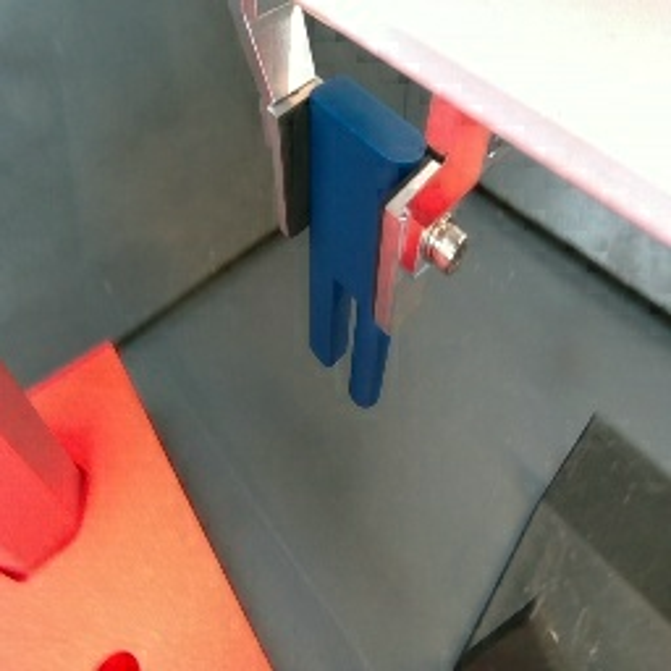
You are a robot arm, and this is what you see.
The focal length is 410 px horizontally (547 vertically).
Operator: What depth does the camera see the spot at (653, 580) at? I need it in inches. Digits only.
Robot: 7.0
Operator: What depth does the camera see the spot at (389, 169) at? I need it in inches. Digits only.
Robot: 4.4
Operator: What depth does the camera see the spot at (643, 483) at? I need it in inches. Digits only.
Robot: 7.1
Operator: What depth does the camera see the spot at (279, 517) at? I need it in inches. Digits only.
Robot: 7.8
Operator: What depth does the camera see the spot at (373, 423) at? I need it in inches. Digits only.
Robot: 8.9
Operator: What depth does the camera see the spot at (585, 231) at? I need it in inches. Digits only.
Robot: 11.2
